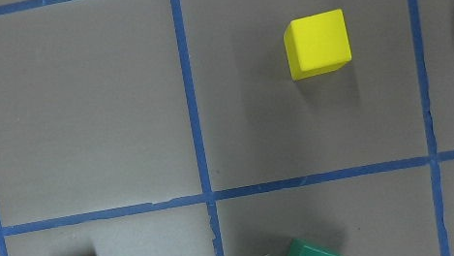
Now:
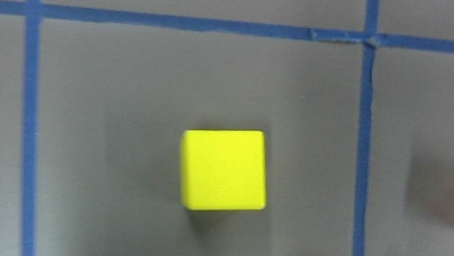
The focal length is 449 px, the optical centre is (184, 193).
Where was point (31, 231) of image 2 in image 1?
[195, 120]
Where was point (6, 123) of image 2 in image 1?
[164, 53]
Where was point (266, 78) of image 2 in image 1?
out of view
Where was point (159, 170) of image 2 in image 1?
[270, 60]
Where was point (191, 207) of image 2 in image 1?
[303, 69]
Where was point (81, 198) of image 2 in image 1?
[223, 91]
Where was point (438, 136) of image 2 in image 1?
out of view
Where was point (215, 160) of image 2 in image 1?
[312, 35]
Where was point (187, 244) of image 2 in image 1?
[300, 107]
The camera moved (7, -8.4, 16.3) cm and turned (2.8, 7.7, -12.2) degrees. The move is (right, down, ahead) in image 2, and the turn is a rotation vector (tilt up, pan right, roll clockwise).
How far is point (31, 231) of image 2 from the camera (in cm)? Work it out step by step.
Same point in image 1: (195, 120)
Lens distortion: small
With the camera's turn undone = (195, 120) rotated by (-2.8, -7.7, 12.2) degrees = (148, 140)
Disparity in x = 148 - 31 = 117 px
Pixels from centre = 148 - 184 = -36 px
Depth = (focal length * move right - pixels from centre * move ahead) / disparity = (449 * 7 - (-36) * 16.3) / 117 = (3143 - (-586.8)) / 117 = 3729.8 / 117 = 31.9 cm
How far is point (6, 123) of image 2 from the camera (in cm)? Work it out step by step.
Same point in image 1: (164, 53)
Lens distortion: small
With the camera's turn undone = (164, 53) rotated by (-2.8, -7.7, 12.2) degrees = (132, 68)
Disparity in x = 132 - 6 = 126 px
Pixels from centre = 132 - 184 = -52 px
Depth = (focal length * move right - pixels from centre * move ahead) / disparity = (449 * 7 - (-52) * 16.3) / 126 = (3143 - (-847.6)) / 126 = 3990.6 / 126 = 31.7 cm
